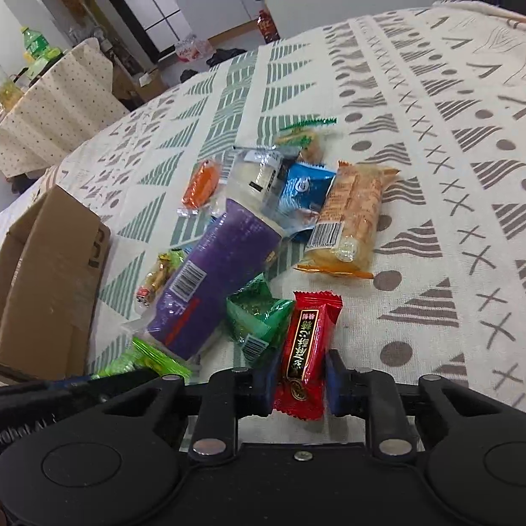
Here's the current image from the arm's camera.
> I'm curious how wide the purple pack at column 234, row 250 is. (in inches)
1.4 in.
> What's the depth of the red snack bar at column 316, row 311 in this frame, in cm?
14.6 cm.
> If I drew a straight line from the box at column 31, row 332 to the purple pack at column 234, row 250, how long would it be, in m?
0.196 m.
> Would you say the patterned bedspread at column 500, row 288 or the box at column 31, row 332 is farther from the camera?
The box.
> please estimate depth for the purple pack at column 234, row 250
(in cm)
19.1 cm.
